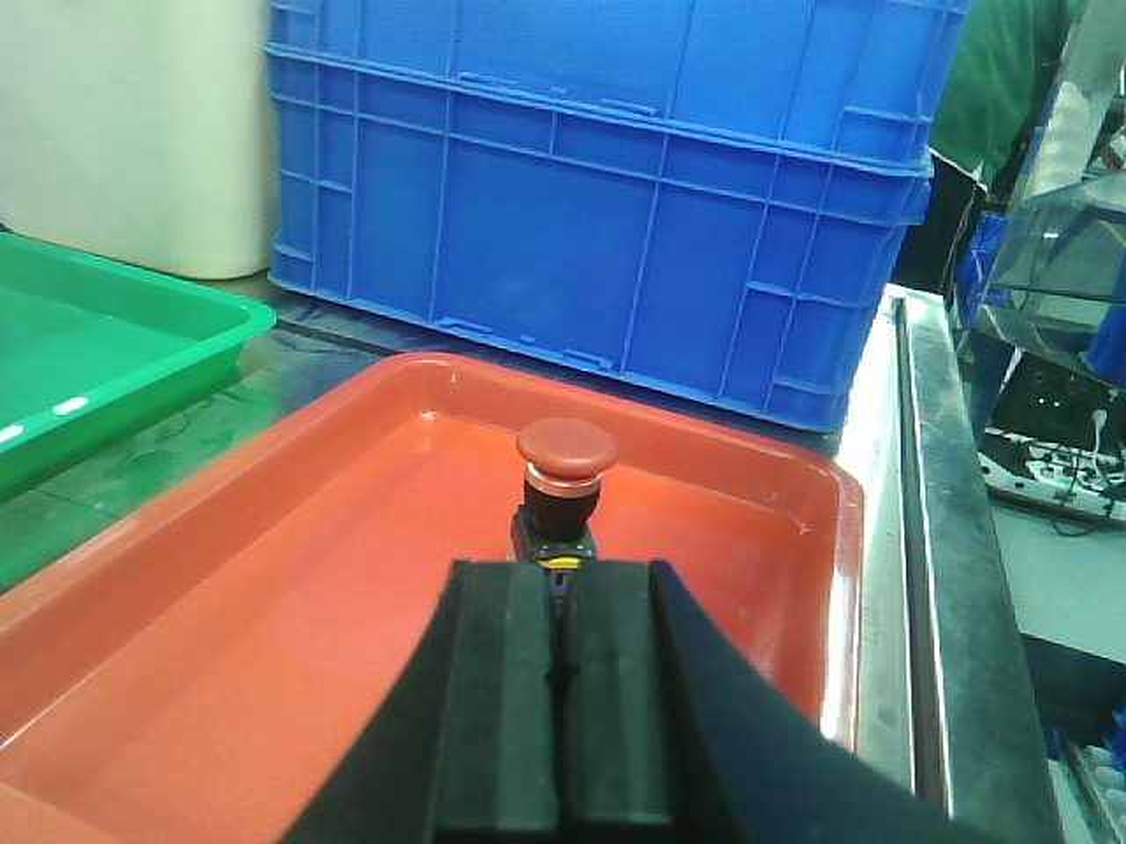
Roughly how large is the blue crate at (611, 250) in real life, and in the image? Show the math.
Real size: about 39.6 cm
Opposite edges: (282, 191), (878, 298)
Size in the image = sqrt((878 - 282)^2 + (298 - 191)^2) = 606 px
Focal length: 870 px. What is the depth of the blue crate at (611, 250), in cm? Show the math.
Distance = focal length * real size / size in the image = 870 * 39.6 / 606 = 56.9 cm
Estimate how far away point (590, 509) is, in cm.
32.4
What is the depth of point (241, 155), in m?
0.601
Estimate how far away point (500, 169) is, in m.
0.542
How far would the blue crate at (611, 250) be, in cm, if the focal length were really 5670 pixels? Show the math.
Distance = focal length * real size / size in the image = 5670 * 39.6 / 606 = 370.5 cm
